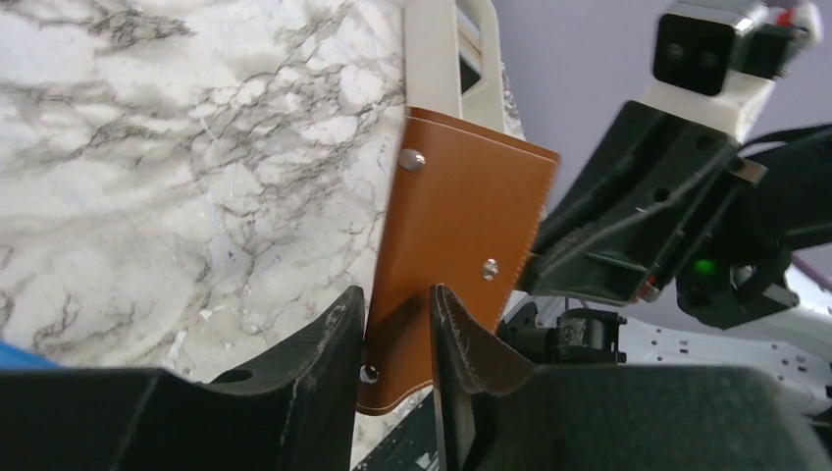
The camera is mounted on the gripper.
**Straight-line distance, gripper fingertips to the card holder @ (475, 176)? A rough figure will do.**
around 49 mm

